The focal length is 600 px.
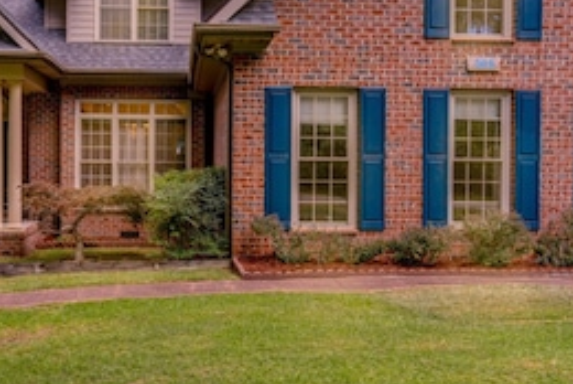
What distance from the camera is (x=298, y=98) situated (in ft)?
32.7

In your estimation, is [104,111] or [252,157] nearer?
[252,157]

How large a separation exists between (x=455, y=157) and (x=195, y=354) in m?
6.65

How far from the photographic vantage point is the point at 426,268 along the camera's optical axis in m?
9.59

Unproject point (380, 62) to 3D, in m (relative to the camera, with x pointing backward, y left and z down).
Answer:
(-10.07, -1.47, -2.14)

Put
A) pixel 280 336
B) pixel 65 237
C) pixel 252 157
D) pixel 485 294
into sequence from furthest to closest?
pixel 65 237, pixel 252 157, pixel 485 294, pixel 280 336

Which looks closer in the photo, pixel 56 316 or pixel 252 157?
pixel 56 316

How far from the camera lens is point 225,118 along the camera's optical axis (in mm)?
10393

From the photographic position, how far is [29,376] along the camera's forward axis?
4.62 metres

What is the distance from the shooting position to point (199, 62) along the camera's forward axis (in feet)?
34.2

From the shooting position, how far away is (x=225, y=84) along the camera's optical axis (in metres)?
10.5

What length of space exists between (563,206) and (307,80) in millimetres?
4698

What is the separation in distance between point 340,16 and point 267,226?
3.63 metres

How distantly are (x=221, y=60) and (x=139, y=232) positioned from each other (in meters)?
4.64

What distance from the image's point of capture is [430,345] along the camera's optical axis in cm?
575

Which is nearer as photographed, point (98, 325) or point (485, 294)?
point (98, 325)

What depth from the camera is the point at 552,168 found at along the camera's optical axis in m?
10.6

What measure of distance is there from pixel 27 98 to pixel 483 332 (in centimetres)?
1006

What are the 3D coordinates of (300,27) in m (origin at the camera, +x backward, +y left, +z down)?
(-9.78, -0.17, -2.69)

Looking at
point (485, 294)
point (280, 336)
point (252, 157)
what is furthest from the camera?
point (252, 157)

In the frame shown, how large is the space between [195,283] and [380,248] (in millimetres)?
3172

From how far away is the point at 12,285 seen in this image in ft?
26.1

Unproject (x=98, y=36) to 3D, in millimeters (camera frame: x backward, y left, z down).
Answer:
(-12528, 4171, -3410)
